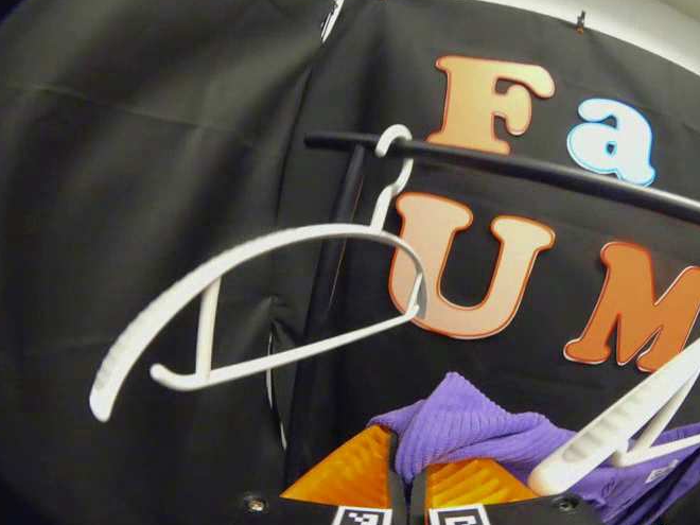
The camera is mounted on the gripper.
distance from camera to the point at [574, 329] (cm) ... 56.8
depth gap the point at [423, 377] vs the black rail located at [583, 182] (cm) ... 54.5
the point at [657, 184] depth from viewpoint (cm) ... 47.5
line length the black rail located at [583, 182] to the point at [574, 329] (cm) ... 55.2
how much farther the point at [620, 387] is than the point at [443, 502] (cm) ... 45.8
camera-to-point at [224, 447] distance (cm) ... 67.5
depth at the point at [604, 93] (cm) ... 50.3
